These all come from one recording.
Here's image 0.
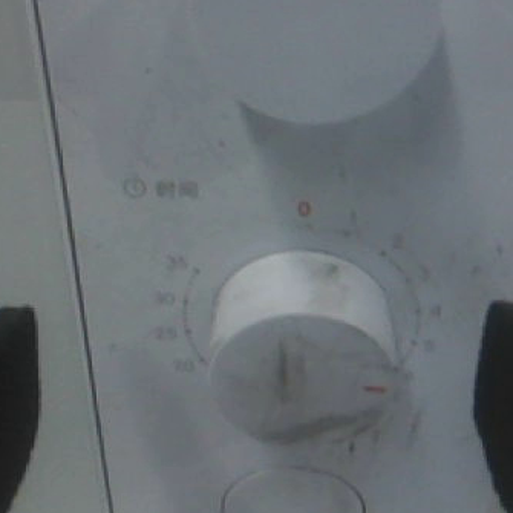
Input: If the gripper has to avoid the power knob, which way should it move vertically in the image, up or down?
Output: Down.
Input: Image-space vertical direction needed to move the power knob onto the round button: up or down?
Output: Down.
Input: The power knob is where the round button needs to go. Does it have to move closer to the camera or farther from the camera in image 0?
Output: Closer.
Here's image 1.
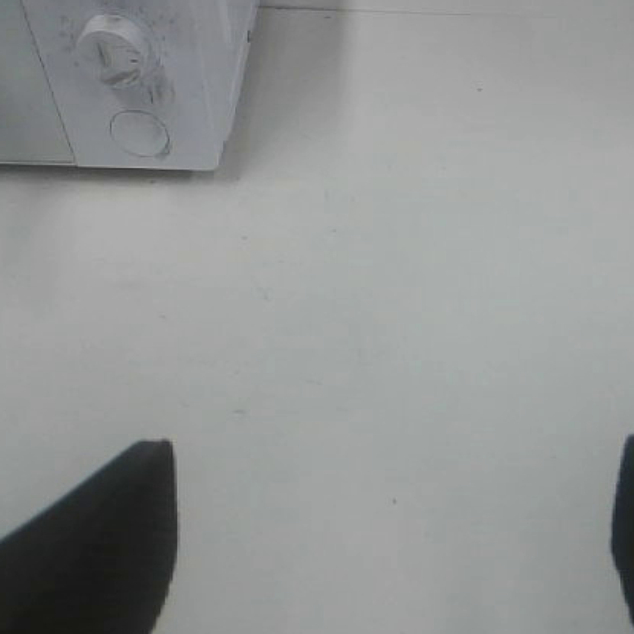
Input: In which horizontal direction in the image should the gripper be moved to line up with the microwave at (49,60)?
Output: Left.
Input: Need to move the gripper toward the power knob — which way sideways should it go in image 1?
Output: Left.
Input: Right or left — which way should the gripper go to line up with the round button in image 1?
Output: Left.
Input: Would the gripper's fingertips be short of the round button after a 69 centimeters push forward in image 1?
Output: No.
